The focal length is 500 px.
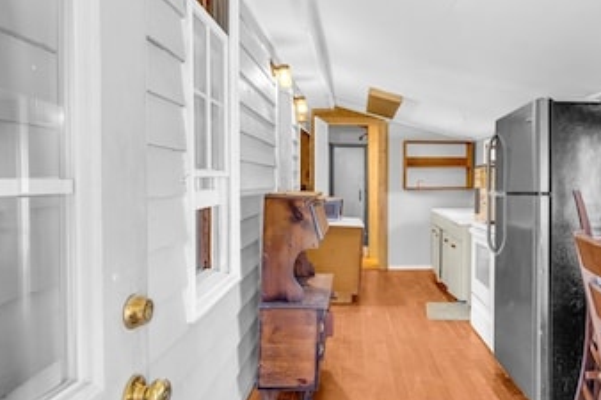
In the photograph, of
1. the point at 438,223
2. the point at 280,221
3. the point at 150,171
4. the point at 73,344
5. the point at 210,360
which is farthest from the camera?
the point at 438,223

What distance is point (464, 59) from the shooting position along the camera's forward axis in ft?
11.2

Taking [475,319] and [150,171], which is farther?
[475,319]

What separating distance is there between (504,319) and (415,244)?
412cm

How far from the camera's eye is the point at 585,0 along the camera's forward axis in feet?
6.74

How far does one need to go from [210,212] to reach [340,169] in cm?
575

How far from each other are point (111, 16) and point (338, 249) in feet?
14.9

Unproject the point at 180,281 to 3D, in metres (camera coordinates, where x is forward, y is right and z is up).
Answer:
(1.82, -0.39, -0.28)

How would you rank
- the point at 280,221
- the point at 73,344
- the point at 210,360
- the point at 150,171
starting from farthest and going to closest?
the point at 280,221, the point at 210,360, the point at 150,171, the point at 73,344

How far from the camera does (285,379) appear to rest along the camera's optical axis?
8.67ft

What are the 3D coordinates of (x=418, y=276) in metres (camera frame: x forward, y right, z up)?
(6.48, 1.59, -1.02)

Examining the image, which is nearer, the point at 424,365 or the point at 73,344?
the point at 73,344

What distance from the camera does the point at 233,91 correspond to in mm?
2506

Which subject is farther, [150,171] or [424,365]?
[424,365]

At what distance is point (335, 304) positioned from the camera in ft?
16.5

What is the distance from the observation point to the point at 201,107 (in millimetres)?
2267

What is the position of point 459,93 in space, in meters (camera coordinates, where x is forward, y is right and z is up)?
(4.38, 1.47, 0.98)

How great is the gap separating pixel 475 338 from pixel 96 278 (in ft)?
11.6

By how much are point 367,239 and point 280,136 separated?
3661mm

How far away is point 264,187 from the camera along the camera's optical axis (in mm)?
3383

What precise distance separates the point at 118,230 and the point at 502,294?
8.72ft

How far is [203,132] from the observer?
2.29 metres

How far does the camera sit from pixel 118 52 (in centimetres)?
83
